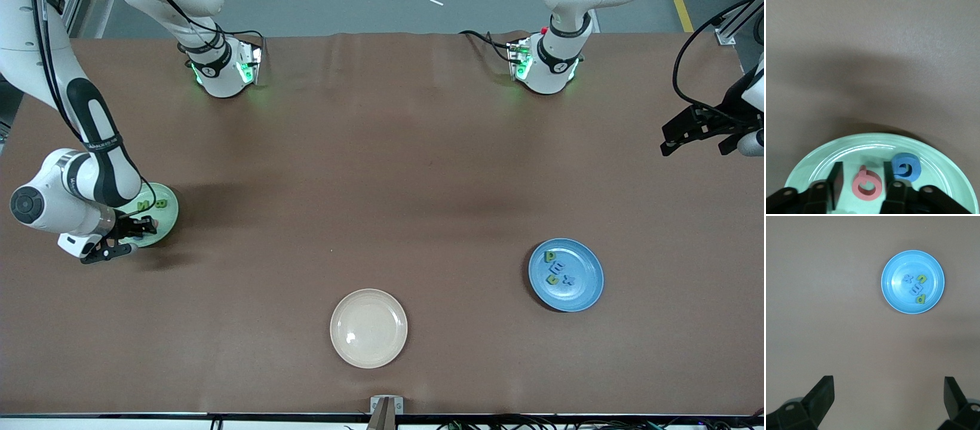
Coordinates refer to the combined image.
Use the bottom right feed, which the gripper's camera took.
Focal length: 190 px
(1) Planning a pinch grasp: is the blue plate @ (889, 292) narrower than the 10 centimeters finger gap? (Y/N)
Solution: N
